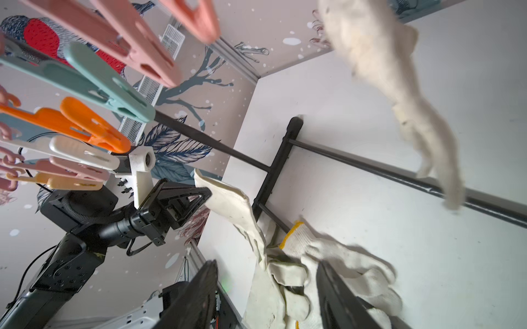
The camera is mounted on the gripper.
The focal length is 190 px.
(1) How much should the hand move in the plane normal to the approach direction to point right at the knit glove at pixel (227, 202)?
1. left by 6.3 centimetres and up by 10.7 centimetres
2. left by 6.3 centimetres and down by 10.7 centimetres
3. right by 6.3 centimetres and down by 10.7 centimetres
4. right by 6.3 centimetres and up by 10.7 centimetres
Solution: 2
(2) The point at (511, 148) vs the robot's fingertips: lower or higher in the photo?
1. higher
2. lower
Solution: 1
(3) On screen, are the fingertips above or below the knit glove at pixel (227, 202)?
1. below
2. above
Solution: 1
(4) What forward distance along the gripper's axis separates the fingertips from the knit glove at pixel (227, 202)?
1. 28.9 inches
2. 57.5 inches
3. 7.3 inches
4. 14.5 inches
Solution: 3
